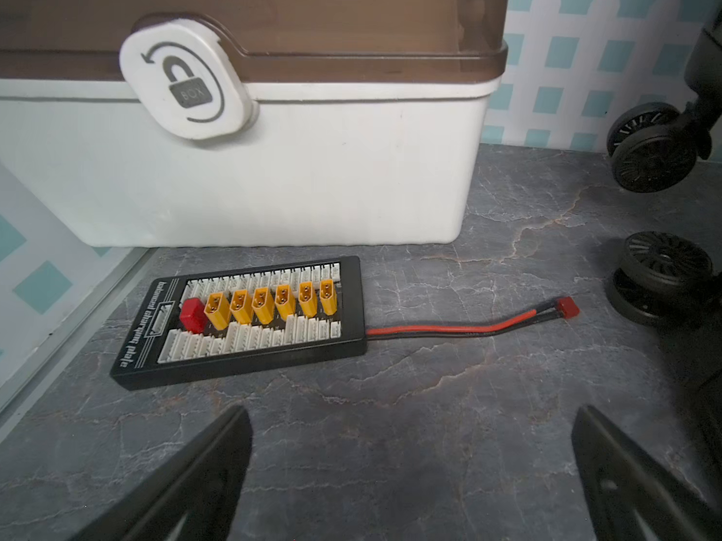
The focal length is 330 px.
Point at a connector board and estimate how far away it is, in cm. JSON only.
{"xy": [266, 338], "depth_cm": 19.5}
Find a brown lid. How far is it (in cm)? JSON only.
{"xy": [324, 21], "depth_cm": 15.5}
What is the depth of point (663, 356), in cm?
21.3
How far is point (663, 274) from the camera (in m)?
0.207
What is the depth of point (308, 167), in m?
0.205
